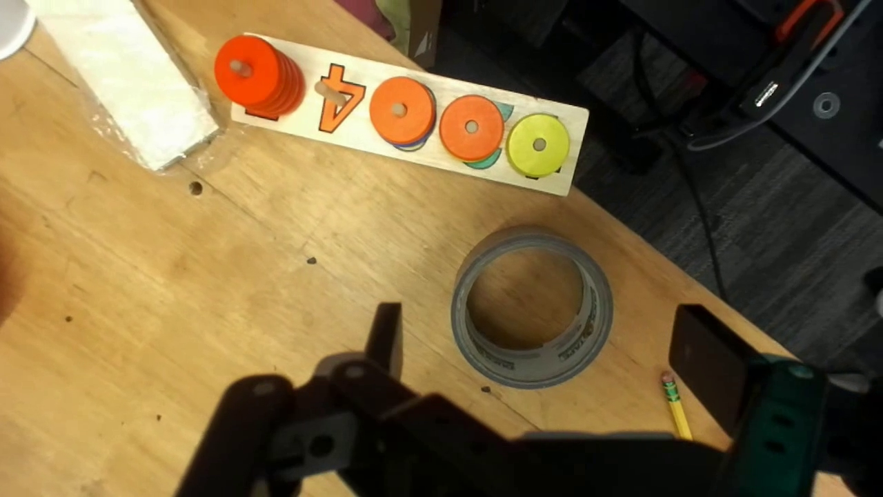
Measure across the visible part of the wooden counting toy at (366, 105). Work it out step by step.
Real size: about 20.9 cm
Edges: (215, 71), (578, 153)
Apparent size = sqrt((578 - 215)^2 + (153 - 71)^2) = 372 px
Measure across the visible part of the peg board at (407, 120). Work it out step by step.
Real size: about 5.3 cm
Edges: (399, 159), (419, 71)
Apparent size = sqrt((419 - 399)^2 + (159 - 71)^2) = 90 px
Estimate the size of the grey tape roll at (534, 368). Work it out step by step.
Real size: about 9.1 cm
Edges: (458, 274), (602, 346)
Apparent size = sqrt((602 - 458)^2 + (346 - 274)^2) = 161 px
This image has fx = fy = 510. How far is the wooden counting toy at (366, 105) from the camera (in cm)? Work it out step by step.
Depth = focal length * real size / apparent size = 510 * 20.9 / 372 = 28.7 cm
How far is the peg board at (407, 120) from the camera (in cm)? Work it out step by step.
Depth = focal length * real size / apparent size = 510 * 5.3 / 90 = 30.0 cm
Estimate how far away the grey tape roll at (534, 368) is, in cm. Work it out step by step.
Depth = focal length * real size / apparent size = 510 * 9.1 / 161 = 28.8 cm
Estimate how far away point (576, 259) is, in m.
0.28
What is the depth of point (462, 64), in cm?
113.7
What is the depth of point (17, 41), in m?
0.33
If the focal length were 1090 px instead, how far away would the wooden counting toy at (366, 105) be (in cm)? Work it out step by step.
Depth = focal length * real size / apparent size = 1090 * 20.9 / 372 = 61.2 cm
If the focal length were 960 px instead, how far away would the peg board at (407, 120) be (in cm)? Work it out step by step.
Depth = focal length * real size / apparent size = 960 * 5.3 / 90 = 56.5 cm
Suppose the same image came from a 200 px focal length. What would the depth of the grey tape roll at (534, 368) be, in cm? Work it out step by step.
Depth = focal length * real size / apparent size = 200 * 9.1 / 161 = 11.3 cm
